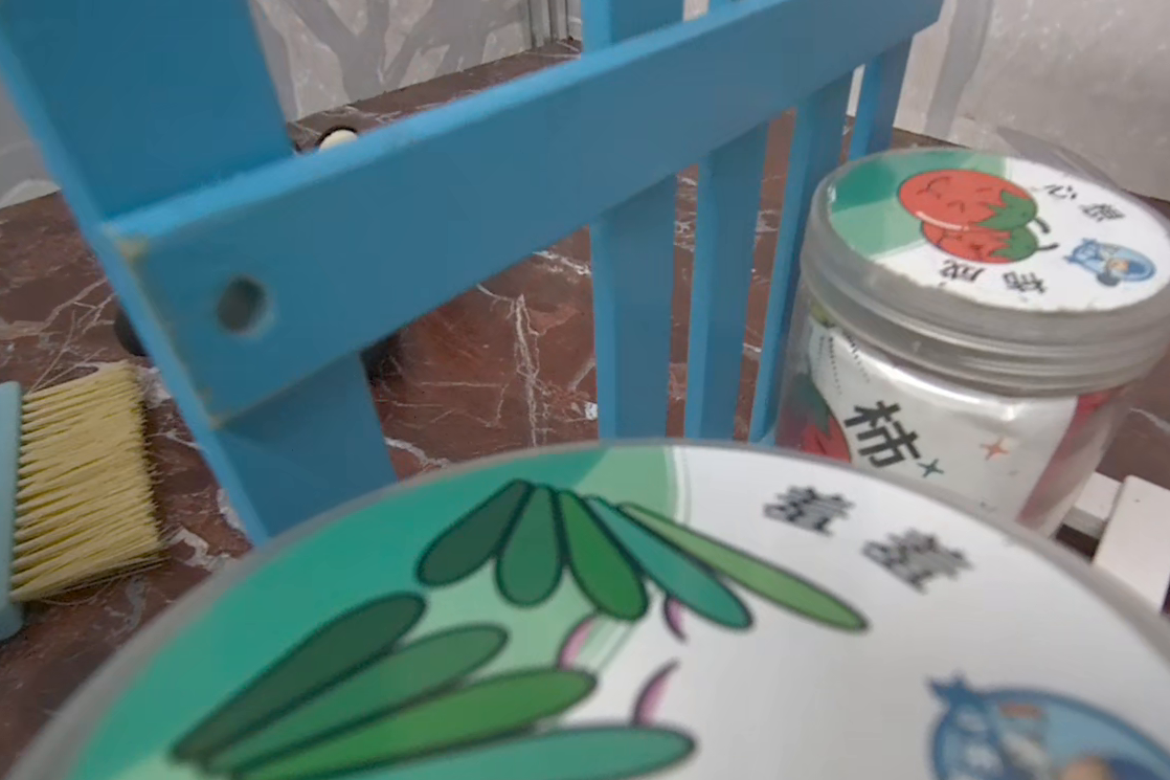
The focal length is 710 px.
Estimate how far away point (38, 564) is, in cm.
21.6
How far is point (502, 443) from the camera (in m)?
0.27
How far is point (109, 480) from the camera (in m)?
0.24
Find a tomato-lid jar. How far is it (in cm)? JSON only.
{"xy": [998, 289], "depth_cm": 14.0}
